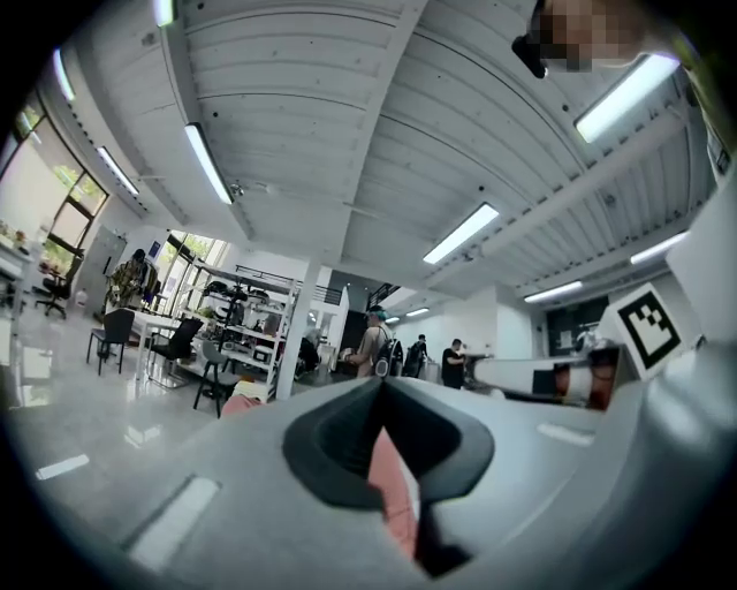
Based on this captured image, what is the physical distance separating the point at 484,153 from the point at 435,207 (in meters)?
0.848

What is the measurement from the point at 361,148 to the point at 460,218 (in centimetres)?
148.1

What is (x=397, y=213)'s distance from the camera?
216.3 cm

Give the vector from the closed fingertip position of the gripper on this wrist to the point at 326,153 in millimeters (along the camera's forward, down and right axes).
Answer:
(1342, -1470, -502)

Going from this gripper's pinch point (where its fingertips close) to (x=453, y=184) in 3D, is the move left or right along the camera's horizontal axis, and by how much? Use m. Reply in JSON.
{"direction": "right", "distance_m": 0.825}

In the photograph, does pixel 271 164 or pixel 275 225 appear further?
pixel 275 225

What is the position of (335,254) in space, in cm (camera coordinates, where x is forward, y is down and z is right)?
(317.8, -73.8, -74.2)

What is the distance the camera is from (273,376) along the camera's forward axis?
2.180m

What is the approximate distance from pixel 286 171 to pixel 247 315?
6.573 feet

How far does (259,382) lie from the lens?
2144mm

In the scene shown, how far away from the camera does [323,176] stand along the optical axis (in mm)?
1733

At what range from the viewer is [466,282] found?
364.1cm

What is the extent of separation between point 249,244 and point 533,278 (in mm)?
5887

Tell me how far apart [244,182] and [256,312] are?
1.868 m

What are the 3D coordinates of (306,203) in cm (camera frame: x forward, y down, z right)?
(215.2, -124.2, -94.2)

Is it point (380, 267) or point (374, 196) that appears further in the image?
point (380, 267)

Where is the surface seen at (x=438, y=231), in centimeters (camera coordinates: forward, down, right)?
(234.7, -89.8, 90.7)

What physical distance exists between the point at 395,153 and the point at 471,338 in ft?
12.173

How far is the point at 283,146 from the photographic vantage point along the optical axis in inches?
53.74

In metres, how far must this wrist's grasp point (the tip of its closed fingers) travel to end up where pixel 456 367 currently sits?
3.473

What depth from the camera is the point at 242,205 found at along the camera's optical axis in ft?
7.266

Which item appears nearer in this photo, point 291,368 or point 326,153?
point 326,153

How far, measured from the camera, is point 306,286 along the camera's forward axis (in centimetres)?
297.4

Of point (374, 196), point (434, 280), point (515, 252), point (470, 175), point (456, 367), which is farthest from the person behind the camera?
point (434, 280)

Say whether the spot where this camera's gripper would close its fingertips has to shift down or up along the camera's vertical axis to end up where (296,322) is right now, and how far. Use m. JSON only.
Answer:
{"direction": "down", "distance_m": 0.432}

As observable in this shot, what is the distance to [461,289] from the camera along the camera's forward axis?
3.935 metres

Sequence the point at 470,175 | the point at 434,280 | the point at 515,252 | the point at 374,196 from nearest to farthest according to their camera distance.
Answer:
the point at 470,175 → the point at 374,196 → the point at 515,252 → the point at 434,280
